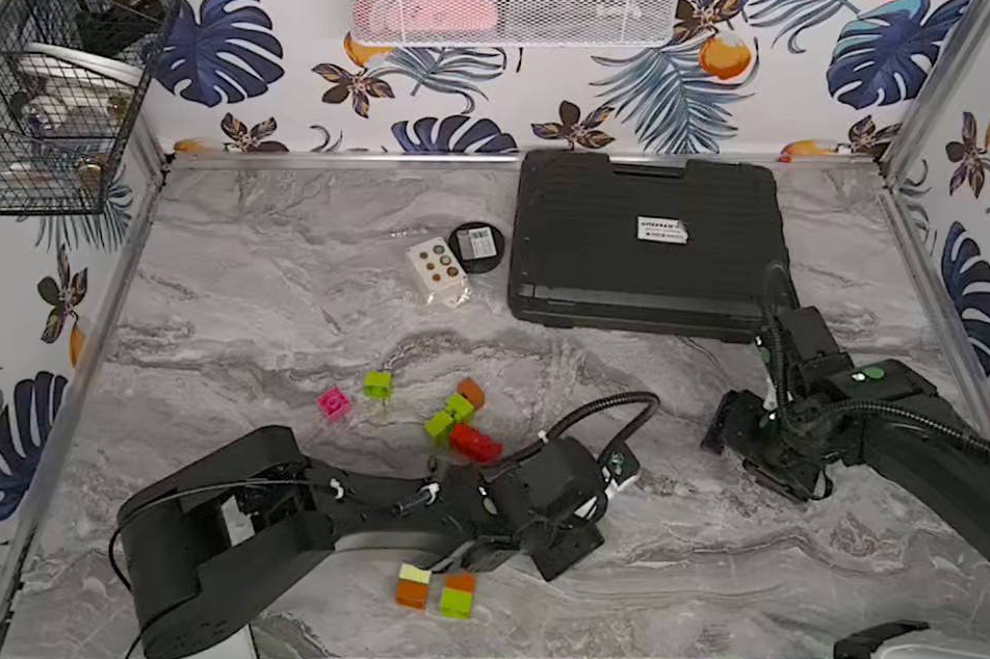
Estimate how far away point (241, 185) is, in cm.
121.4
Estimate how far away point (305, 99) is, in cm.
120.1
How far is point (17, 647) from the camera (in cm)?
80.9
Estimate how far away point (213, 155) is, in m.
1.28
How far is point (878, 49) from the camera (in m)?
1.11
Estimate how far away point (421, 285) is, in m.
1.06
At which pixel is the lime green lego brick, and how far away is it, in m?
(456, 605), 0.808 m
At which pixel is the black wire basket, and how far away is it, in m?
(28, 101), 0.857 m
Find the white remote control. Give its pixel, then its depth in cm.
(437, 273), 105.8 cm
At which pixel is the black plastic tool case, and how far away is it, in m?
(589, 241), 1.052 m
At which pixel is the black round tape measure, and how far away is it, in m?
(477, 245), 1.113 m
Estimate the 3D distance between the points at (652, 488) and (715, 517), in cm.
7.6
